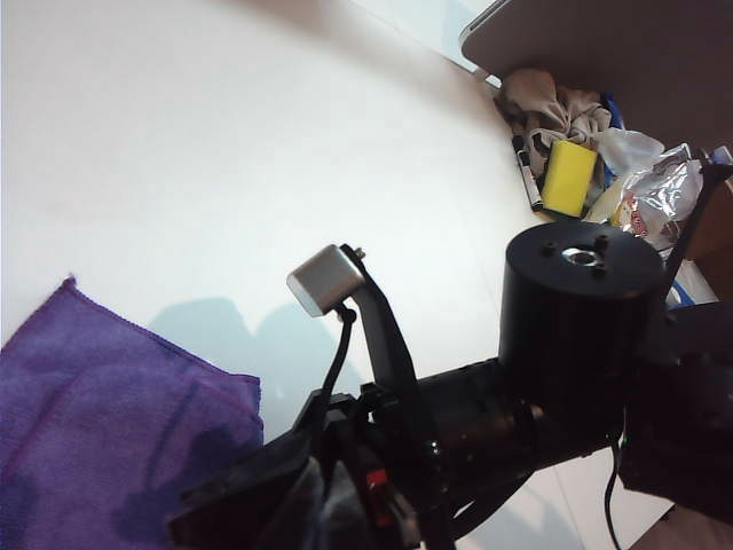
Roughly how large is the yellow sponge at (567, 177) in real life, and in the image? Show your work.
Physical span ≈ 10.4 cm
Edges: (560, 212), (575, 145)
Apparent span = √((575 - 560)² + (212 - 145)²) = 69 px
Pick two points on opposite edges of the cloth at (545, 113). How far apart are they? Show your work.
Physical span ≈ 14.5 cm
Edges: (513, 131), (585, 92)
Apparent span = √((585 - 513)² + (131 - 92)²) = 82 px
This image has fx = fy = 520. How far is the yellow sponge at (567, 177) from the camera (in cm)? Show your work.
Distance from the camera = focal length · physical span / apparent span = 520 · 10.4 / 69 = 78.4 cm
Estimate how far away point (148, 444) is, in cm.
27.4
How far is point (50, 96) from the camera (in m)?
0.321
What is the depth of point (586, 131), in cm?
85.2
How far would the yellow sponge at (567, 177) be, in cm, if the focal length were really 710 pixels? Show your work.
Distance from the camera = focal length · physical span / apparent span = 710 · 10.4 / 69 = 107.0 cm
